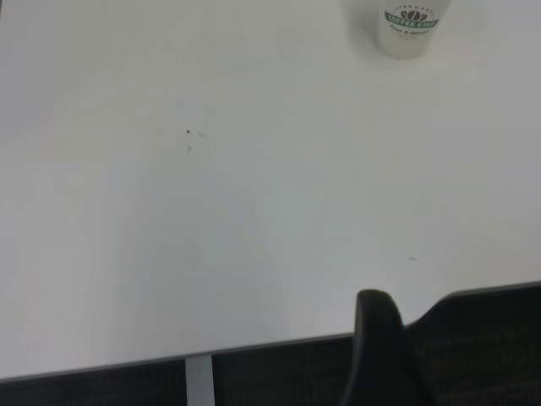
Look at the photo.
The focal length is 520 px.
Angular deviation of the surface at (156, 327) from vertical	90°
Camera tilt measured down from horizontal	63°
